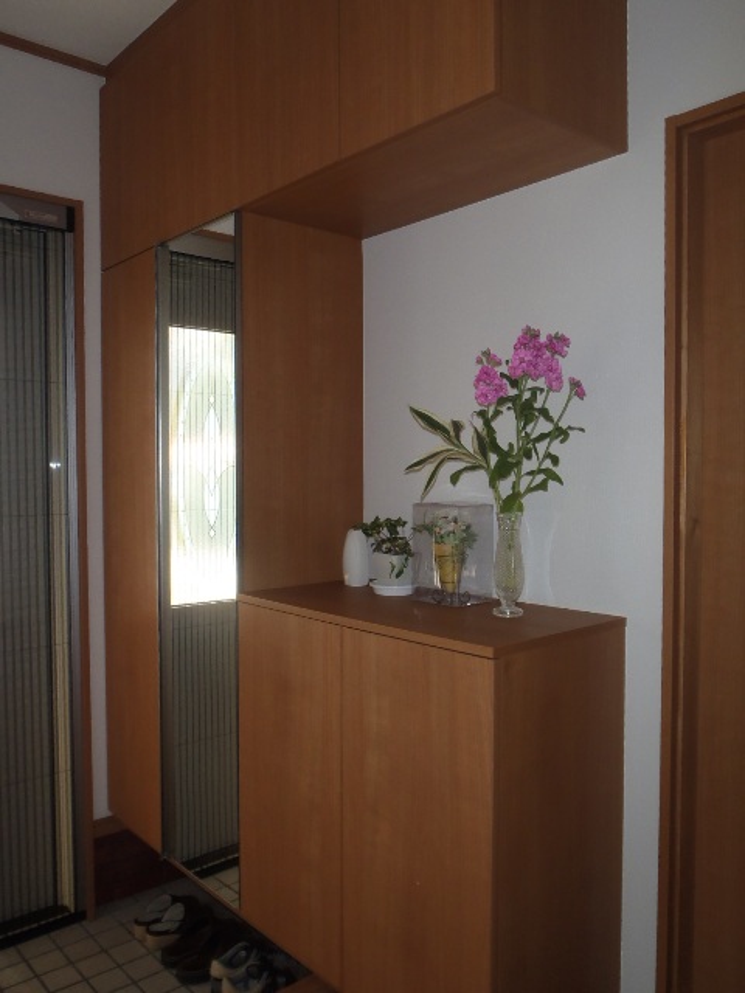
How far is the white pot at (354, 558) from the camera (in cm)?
222.5
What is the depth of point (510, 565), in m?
1.736
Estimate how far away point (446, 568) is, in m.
1.933
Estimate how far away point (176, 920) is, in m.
2.491
